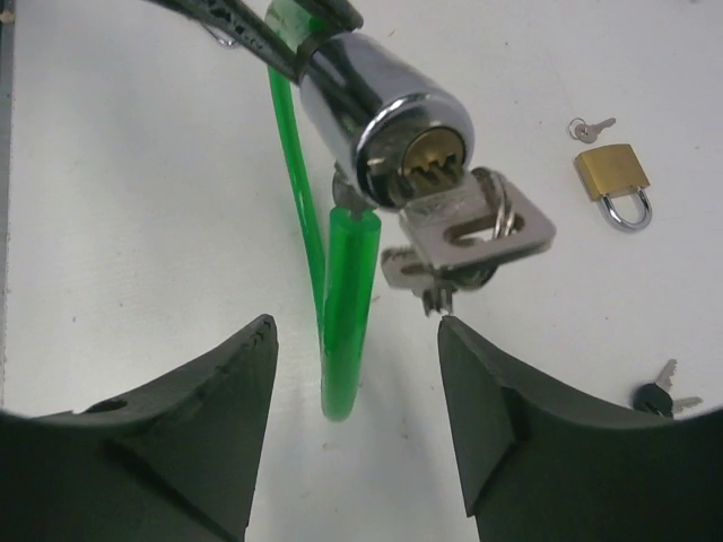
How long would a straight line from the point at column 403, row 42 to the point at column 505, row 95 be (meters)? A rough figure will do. Straight line: 0.10 meters.
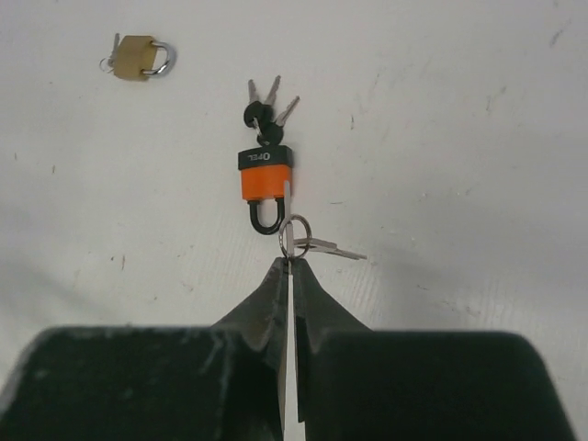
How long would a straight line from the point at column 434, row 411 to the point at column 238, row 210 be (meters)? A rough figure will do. Straight line: 0.30 meters.
